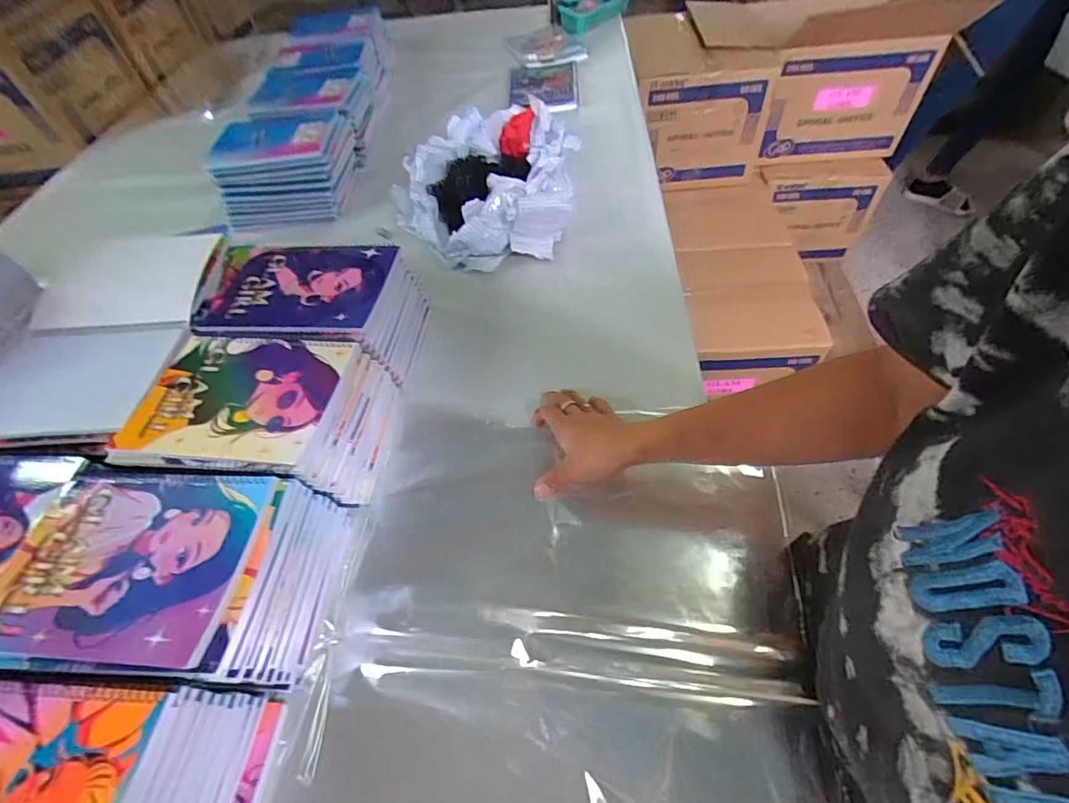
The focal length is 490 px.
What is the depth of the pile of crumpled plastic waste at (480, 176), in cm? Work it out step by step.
Endpoints: (393, 190), (573, 191)
Actual span ≈ 28.2 cm
Apparent span = √((573 − 393)² + (191 − 190)²) = 180 px
Depth = focal length × actual span / apparent span = 490 × 28.2 / 180 = 76.8 cm
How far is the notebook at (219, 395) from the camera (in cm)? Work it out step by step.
Endpoints: (107, 459), (360, 350)
Actual span ≈ 27.1 cm
Apparent span = √((360 − 107)² + (459 − 350)²) = 275 px
Depth = focal length × actual span / apparent span = 490 × 27.1 / 275 = 48.3 cm
